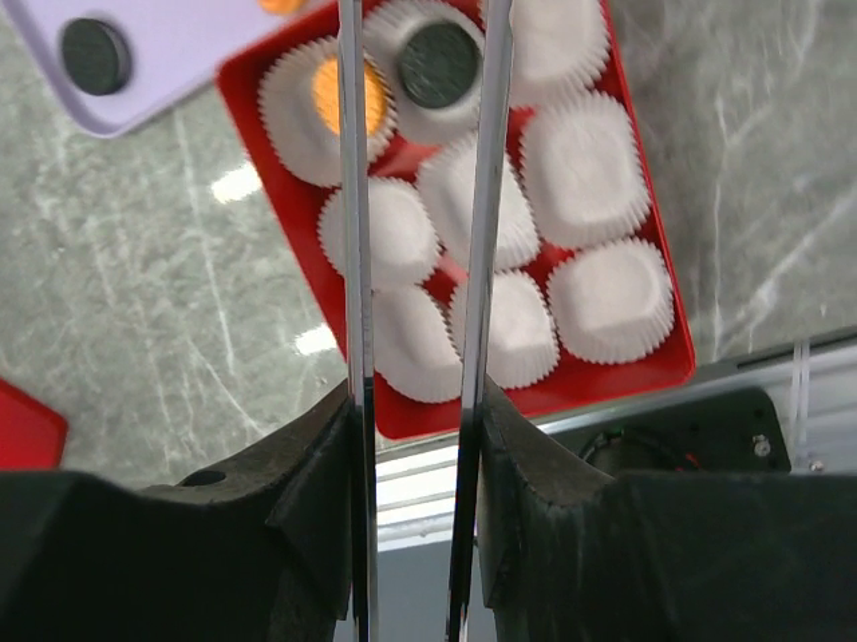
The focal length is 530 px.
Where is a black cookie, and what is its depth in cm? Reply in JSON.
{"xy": [97, 56], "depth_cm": 34.1}
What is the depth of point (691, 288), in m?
0.326
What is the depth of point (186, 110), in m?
0.358
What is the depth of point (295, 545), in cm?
6.3
